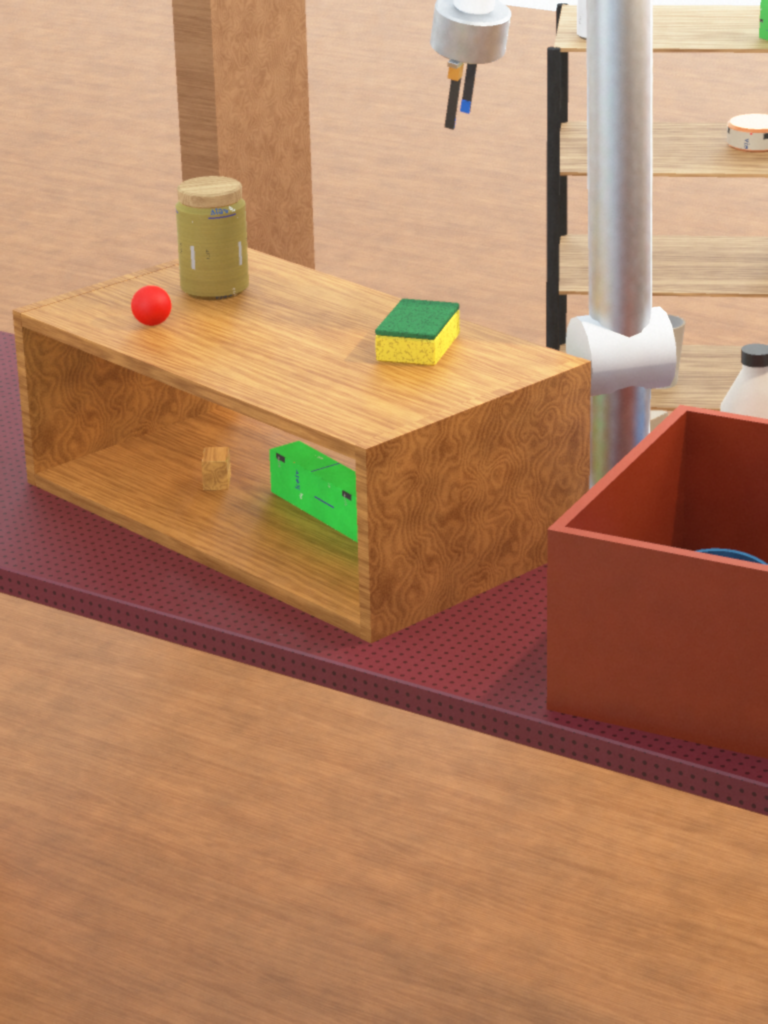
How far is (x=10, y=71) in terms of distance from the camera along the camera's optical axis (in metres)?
6.982

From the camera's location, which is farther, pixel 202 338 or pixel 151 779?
pixel 151 779

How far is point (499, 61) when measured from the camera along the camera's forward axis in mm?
6959

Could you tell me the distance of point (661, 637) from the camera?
209.9 centimetres

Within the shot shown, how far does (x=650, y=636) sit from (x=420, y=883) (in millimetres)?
1206

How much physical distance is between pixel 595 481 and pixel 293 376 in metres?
0.324

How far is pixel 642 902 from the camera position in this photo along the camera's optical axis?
3.187 metres

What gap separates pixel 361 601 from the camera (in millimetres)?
2291

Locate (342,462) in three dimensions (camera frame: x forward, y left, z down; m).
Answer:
(2.641, 0.043, -0.051)

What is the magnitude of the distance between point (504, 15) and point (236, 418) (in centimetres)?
53.7

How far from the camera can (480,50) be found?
280.7 cm

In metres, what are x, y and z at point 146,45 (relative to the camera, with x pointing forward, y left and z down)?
(7.211, 0.672, -1.320)

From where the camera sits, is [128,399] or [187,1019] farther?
[187,1019]

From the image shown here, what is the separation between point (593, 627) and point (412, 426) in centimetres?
26.7

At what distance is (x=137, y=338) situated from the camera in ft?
8.155

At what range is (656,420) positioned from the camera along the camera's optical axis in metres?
3.938
